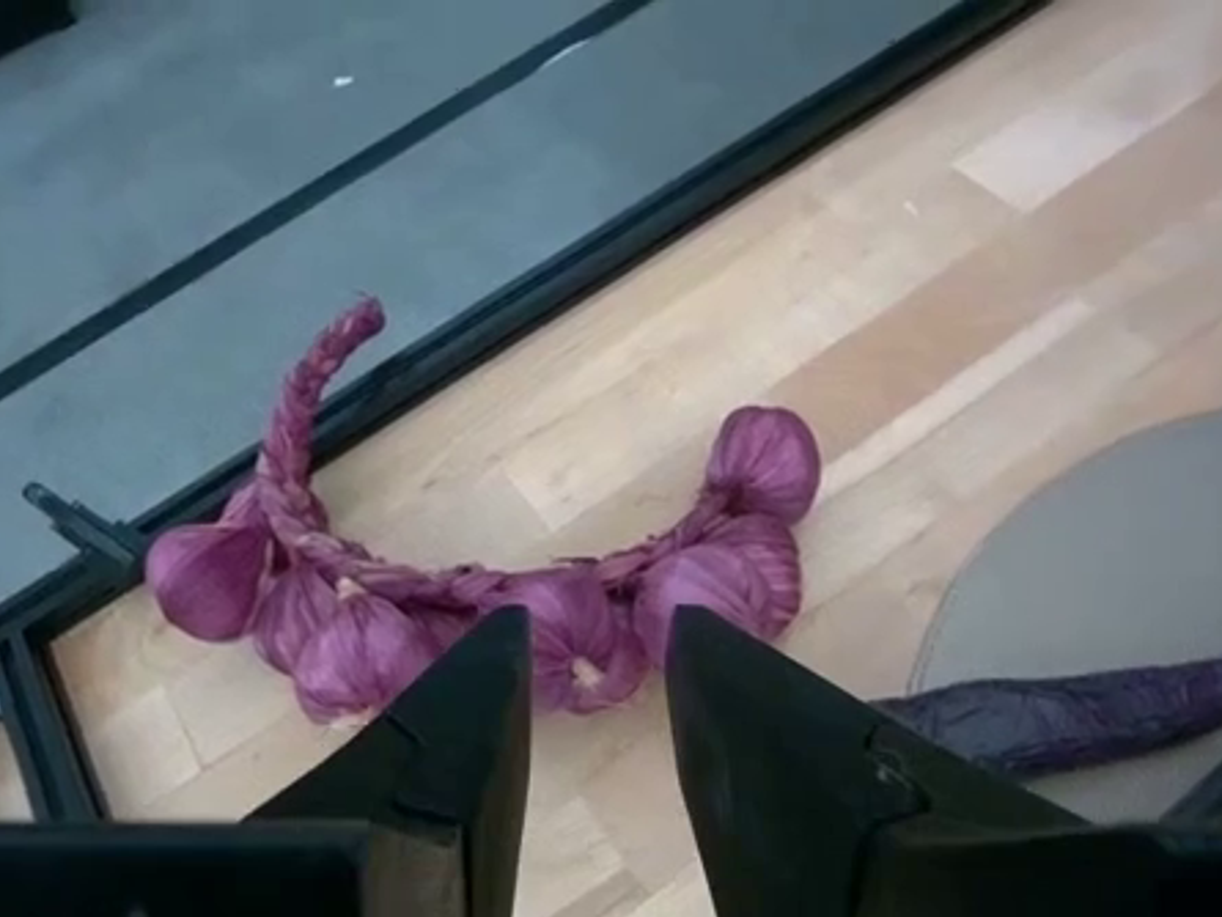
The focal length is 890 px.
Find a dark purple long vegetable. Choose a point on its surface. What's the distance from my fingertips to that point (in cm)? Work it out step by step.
Where the fingertips would meet: at (588, 658), depth ≈ 11.0 cm
Dark purple long vegetable: at (1028, 726), depth ≈ 29.8 cm
Ahead = object depth - fingertip depth = 29.8 - 11.0 = 18.8 cm
Right of the fingertips ≈ 16.6 cm
Down from the fingertips ≈ 5.6 cm
Total distance = √(ahead² + right² + down²) = √(18.8² + 16.6² + 5.6²) = 25.7 cm
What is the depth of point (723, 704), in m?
0.082
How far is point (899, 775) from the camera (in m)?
0.065
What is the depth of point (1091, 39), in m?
0.486
